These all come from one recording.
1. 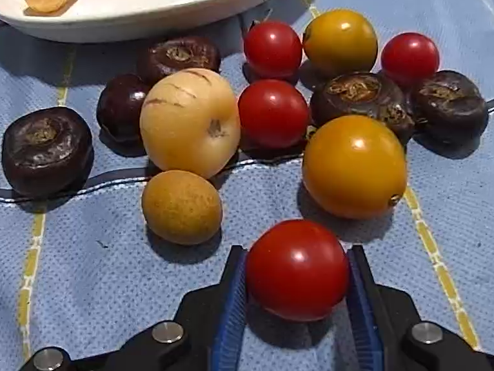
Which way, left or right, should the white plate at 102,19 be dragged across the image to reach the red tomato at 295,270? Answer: right
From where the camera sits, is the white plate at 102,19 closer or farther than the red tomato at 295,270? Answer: farther
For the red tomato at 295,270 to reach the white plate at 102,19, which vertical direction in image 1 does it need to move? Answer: up
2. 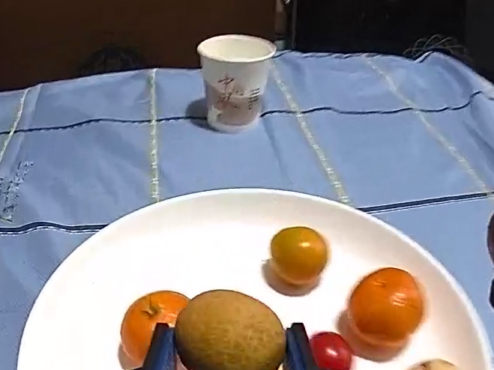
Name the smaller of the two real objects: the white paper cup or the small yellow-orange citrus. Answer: small yellow-orange citrus
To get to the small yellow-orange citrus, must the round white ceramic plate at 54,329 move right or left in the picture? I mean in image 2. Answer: right
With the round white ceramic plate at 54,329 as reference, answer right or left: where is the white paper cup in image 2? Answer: right
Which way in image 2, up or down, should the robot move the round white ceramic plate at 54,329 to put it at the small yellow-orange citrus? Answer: up
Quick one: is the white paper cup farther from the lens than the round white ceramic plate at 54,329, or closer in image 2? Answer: farther
